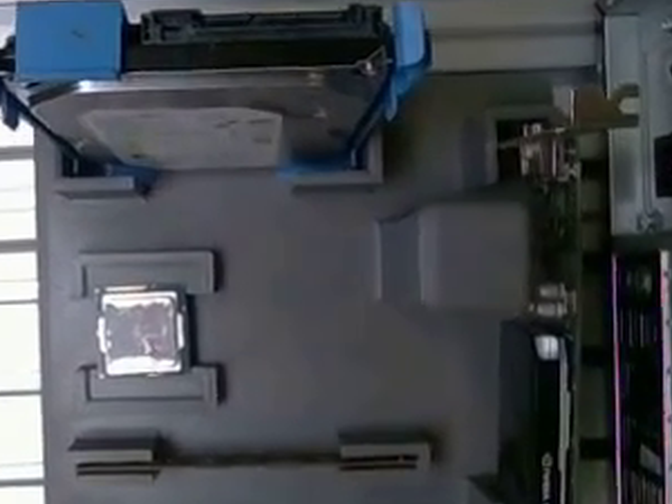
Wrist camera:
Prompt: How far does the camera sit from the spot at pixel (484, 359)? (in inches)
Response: I'd estimate 14.8 inches.

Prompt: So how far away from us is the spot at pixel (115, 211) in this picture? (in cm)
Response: The spot at pixel (115, 211) sits about 36.1 centimetres away.

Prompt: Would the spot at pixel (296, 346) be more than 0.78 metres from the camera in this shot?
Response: nope

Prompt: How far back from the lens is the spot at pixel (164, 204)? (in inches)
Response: About 14.3 inches from the camera.

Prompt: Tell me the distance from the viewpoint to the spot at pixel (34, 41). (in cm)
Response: The depth is 21.2 centimetres.

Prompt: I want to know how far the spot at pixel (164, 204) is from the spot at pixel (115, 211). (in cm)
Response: My estimate is 2.1 centimetres.

